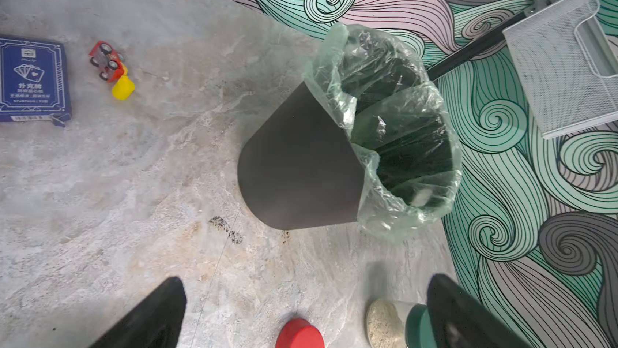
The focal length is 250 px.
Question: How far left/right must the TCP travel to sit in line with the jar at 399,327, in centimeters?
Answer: 15.5 cm right

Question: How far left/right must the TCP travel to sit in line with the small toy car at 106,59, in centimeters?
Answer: 26.2 cm left

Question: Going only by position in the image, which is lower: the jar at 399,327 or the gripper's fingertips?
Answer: The jar at 399,327

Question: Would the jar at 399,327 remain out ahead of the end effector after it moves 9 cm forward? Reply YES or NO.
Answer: YES

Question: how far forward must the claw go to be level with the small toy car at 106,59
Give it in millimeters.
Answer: Around 274 mm

